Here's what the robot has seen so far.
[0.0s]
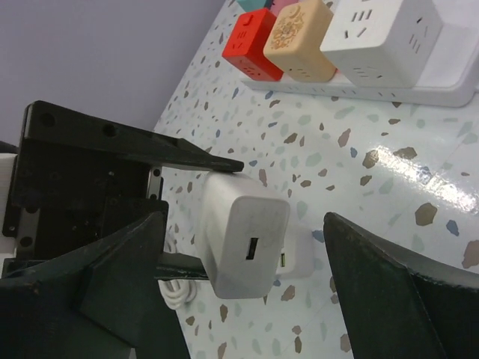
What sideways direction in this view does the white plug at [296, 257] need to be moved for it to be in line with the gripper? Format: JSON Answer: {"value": "left"}
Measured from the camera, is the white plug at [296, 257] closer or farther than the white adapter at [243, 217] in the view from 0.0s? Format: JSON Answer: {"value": "farther"}
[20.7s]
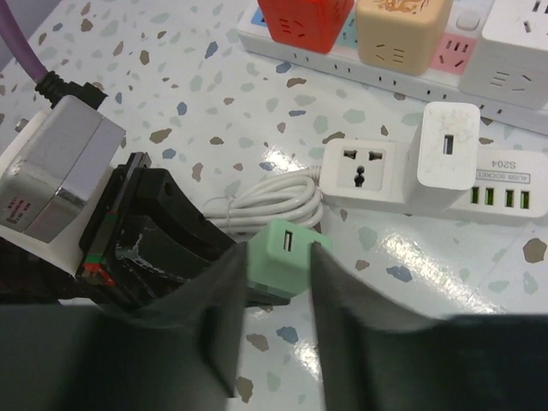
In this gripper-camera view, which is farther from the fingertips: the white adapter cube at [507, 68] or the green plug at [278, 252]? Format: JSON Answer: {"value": "white adapter cube"}
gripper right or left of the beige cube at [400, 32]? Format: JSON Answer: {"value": "left"}
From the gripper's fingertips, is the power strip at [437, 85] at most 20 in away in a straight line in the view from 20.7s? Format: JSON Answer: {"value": true}
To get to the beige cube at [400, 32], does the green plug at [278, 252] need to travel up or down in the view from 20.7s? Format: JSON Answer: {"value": "up"}
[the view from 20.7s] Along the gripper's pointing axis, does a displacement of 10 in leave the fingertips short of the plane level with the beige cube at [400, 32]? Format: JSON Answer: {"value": false}
